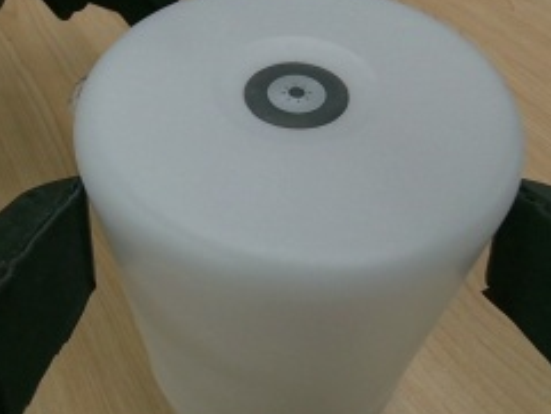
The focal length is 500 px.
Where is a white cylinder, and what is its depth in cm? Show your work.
Position in the image: (298, 129)
Edge pixels: (122, 272), (519, 126)
Size in the image = √((519 - 122)² + (272 - 126)²) = 423 px
Physical size ≈ 6.9 cm
Depth = focal length · physical size / size in the image = 500 · 6.9 / 423 = 8.2 cm
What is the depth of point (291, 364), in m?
0.080
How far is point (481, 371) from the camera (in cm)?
17.5
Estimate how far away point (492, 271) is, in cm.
9.4
